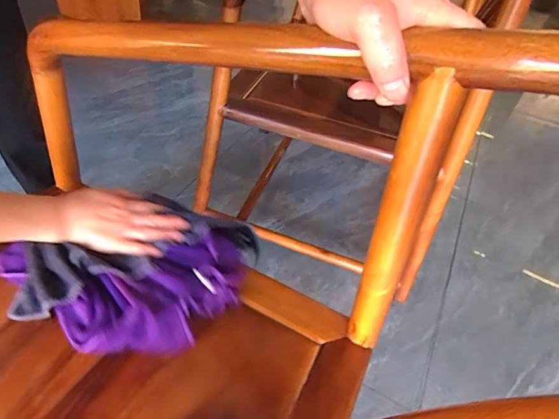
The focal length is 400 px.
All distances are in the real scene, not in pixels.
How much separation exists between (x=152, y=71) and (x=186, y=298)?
155.5cm

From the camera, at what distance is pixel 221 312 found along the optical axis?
1.476 ft

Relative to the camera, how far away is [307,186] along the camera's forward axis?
138.4 centimetres

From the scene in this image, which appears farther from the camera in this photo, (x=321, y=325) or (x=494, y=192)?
(x=494, y=192)

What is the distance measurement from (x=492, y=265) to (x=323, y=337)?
893 millimetres

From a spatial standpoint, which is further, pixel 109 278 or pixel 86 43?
pixel 109 278

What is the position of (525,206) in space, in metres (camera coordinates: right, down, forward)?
(0.820, -0.010, 1.417)

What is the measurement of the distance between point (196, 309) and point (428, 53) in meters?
0.34

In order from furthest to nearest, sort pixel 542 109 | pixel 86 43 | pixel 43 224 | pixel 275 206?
1. pixel 542 109
2. pixel 275 206
3. pixel 43 224
4. pixel 86 43

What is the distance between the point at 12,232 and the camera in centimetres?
39.0

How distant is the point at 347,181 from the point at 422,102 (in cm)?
115.2

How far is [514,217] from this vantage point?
1396 mm

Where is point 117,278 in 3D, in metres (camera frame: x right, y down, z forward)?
(-0.191, 0.081, 0.451)

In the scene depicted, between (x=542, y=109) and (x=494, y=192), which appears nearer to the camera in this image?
(x=494, y=192)

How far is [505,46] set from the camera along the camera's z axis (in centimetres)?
23.8

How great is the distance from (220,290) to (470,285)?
2.878 ft

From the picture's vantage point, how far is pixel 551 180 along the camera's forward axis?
1535 mm

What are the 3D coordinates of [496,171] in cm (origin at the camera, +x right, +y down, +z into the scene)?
(82.7, -14.7, 160.7)

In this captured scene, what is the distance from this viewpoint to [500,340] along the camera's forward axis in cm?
99.3

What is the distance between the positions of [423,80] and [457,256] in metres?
1.05

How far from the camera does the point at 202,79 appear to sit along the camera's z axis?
1763 mm

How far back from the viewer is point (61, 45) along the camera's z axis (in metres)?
0.38

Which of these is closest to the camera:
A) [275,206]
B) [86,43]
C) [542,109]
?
[86,43]
